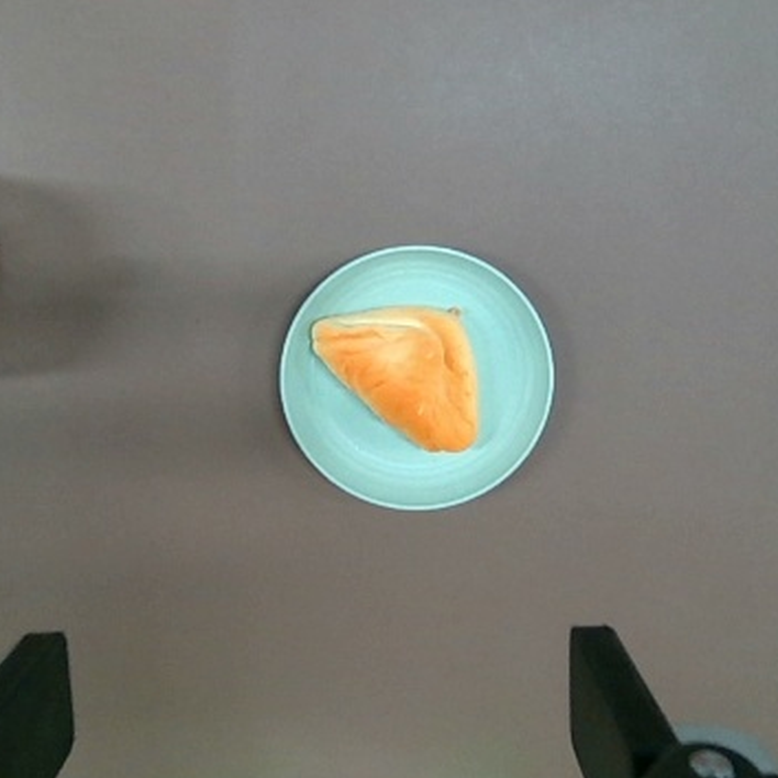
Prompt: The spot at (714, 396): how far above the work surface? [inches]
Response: 0.0

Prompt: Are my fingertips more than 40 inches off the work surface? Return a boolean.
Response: False.

